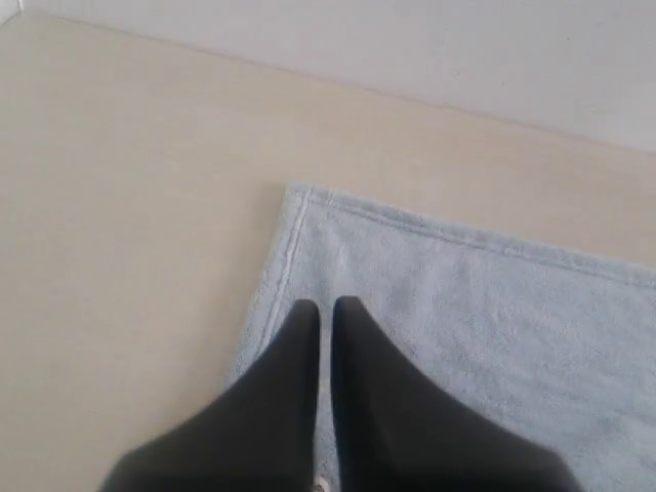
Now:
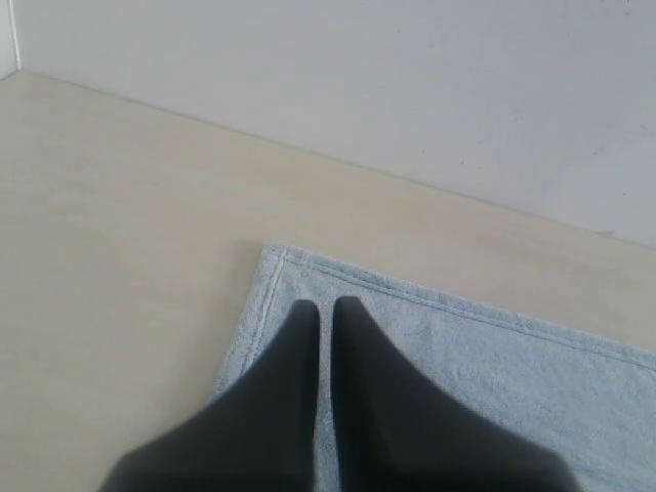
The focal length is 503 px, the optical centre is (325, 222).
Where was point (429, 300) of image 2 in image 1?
[467, 239]
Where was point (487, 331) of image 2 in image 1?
[530, 269]
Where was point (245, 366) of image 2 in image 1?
[270, 318]
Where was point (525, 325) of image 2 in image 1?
[572, 261]
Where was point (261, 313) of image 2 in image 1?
[286, 258]
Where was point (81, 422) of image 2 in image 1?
[106, 377]
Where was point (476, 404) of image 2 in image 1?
[518, 347]
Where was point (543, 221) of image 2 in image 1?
[594, 146]
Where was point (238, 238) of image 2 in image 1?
[259, 180]
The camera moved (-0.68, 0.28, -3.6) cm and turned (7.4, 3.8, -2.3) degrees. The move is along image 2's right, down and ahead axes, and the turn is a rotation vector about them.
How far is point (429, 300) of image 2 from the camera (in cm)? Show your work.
Match in image 1: (467, 239)
Lens distortion: small
Corrected for the turn = (467, 239) rotated by (-7.4, -3.8, 2.3) degrees = (431, 309)
Parallax in y = 309 - 300 = 9 px, too small to triangulate
Estimated depth ≈ 52.8 cm
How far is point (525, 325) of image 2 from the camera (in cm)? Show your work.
Match in image 1: (572, 261)
Lens distortion: small
Corrected for the turn = (572, 261) rotated by (-7.4, -3.8, 2.3) degrees = (533, 334)
Parallax in y = 334 - 325 = 9 px, too small to triangulate
Estimated depth ≈ 53.1 cm
